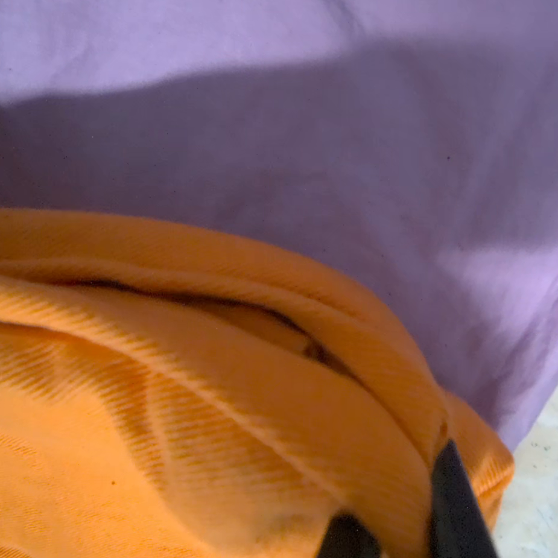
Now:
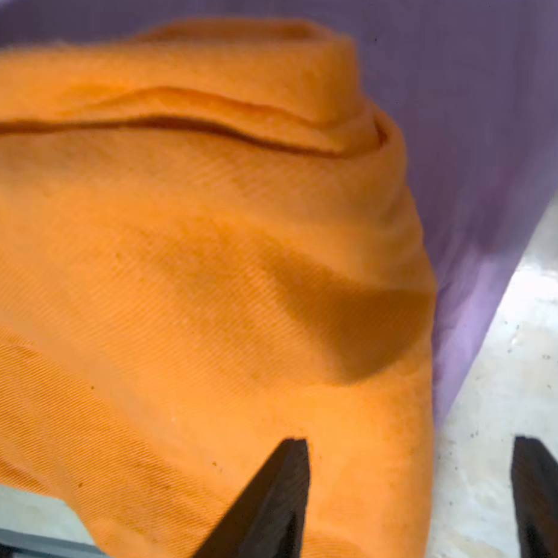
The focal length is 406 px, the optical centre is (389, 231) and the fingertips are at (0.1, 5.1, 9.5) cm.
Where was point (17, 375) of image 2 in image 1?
[11, 468]
